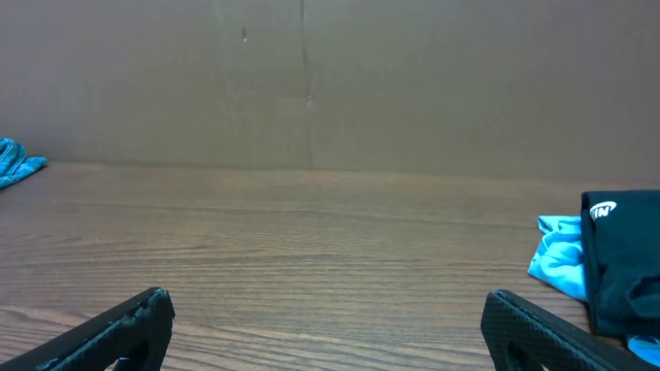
<question>Quick sanity check: is the black T-shirt located at (624,259) closer than 60 cm to the end effector tips?
a: No
b: Yes</question>
<answer>b</answer>
